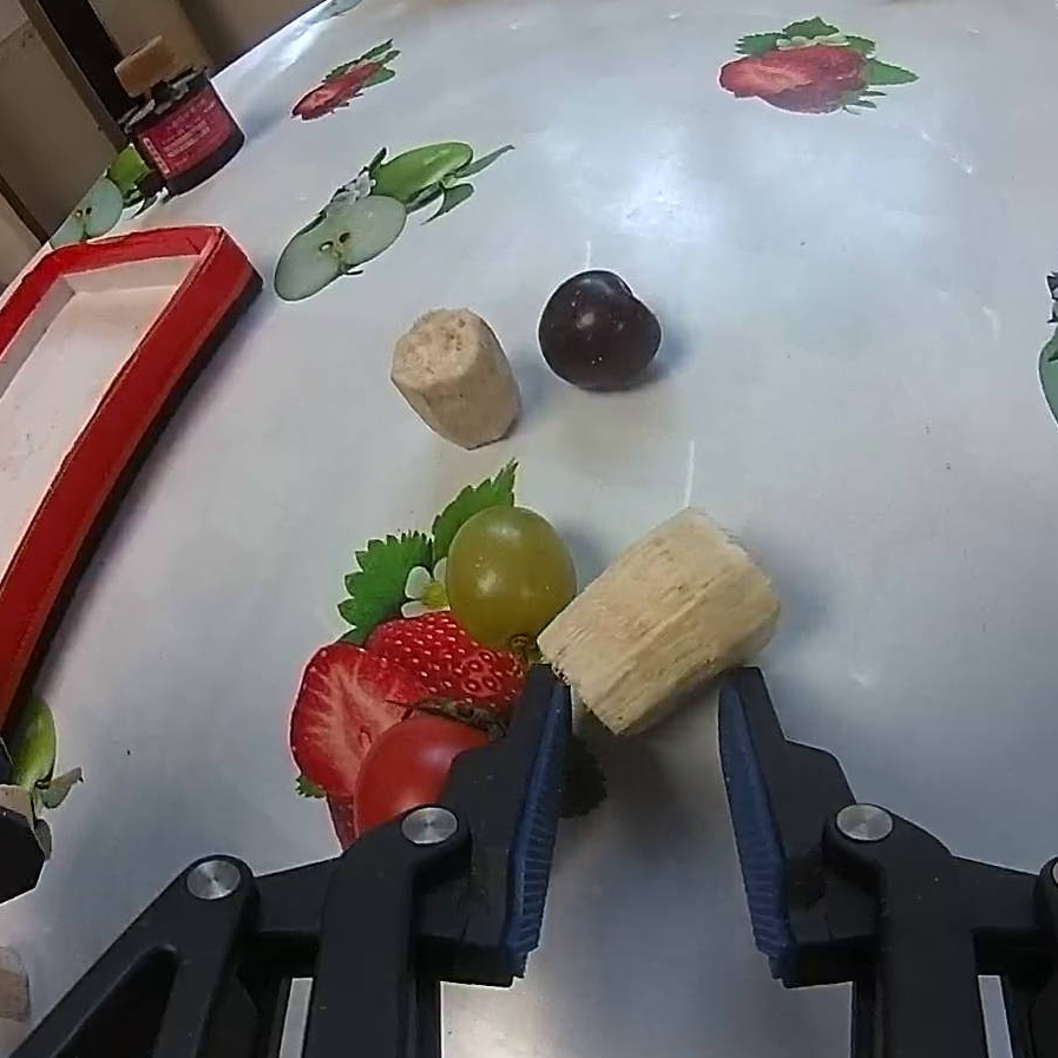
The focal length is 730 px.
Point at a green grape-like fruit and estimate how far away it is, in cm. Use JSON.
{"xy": [512, 570], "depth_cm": 13.1}
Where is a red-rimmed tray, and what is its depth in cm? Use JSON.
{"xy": [92, 373], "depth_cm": 24.8}
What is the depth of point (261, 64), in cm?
40.6
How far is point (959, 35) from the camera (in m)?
0.241
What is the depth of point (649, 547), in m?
0.126
